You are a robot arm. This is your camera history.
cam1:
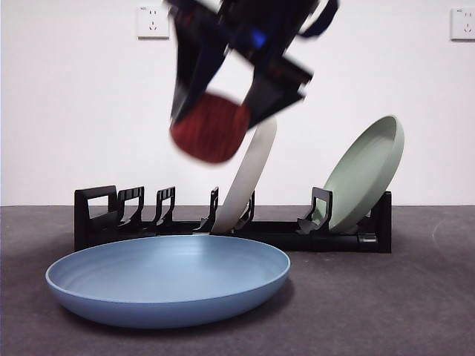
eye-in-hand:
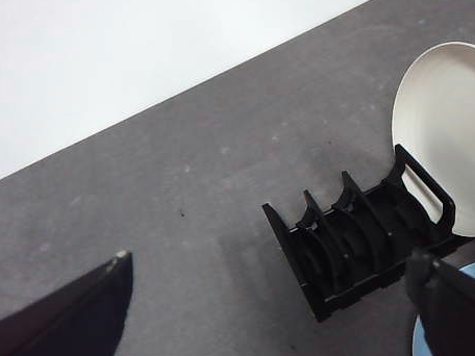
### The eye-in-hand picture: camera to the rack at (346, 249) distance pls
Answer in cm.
About 52.9 cm from the camera.

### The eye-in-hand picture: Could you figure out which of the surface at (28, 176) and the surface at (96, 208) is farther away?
The surface at (28, 176) is the more distant one.

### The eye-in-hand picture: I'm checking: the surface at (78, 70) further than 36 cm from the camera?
Yep.

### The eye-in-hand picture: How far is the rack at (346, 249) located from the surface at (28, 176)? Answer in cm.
I'd say 60.7 cm.

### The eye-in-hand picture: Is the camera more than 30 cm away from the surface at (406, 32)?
Yep.

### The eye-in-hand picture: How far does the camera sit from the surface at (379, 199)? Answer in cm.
That's 57.5 cm.

